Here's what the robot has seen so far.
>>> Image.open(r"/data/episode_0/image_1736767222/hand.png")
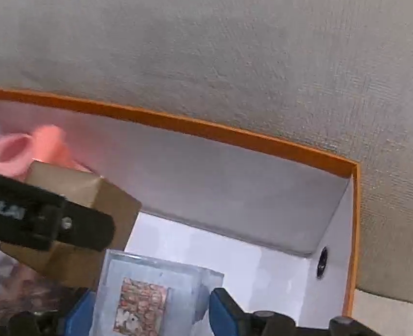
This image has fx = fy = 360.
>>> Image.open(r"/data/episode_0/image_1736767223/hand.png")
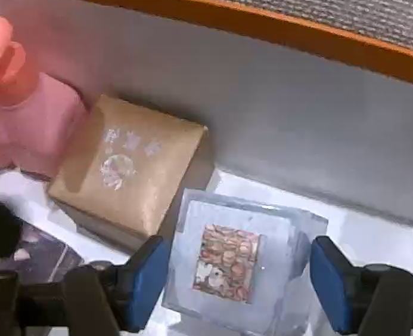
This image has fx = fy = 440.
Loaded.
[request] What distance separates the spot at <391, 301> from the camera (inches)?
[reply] 3.1 inches
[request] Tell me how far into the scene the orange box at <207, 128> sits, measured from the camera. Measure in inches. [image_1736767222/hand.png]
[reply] 8.8 inches
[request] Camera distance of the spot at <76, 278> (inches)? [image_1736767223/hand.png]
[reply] 3.6 inches
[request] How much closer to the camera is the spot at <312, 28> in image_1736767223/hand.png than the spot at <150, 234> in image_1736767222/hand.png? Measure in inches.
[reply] 6.3 inches
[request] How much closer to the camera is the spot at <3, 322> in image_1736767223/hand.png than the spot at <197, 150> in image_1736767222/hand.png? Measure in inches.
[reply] 6.7 inches
